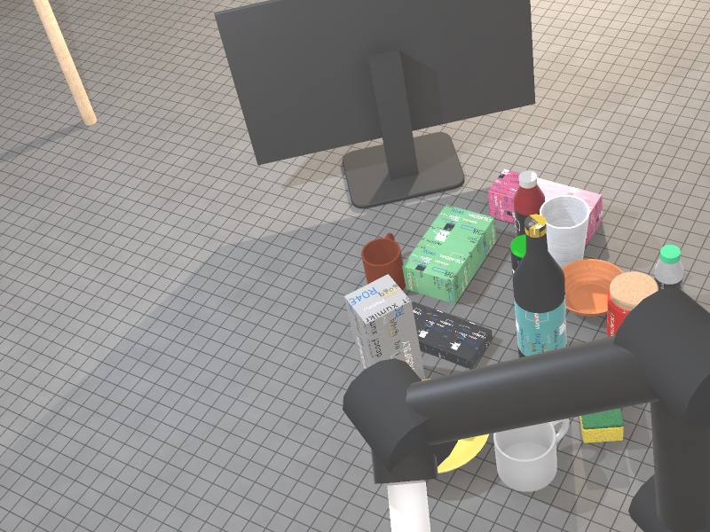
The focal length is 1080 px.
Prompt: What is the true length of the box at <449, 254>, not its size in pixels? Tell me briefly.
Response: About 0.18 metres, I think.

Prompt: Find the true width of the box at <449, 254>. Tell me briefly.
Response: It measures about 0.11 metres.

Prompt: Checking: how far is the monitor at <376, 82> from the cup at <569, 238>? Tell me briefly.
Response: About 0.44 metres.

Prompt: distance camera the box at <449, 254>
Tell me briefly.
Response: About 1.84 metres.

